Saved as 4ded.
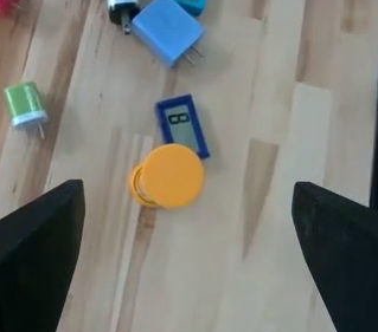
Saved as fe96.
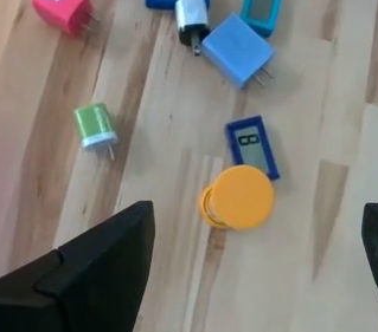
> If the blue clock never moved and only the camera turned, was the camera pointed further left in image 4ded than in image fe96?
no
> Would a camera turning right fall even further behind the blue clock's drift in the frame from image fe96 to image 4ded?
yes
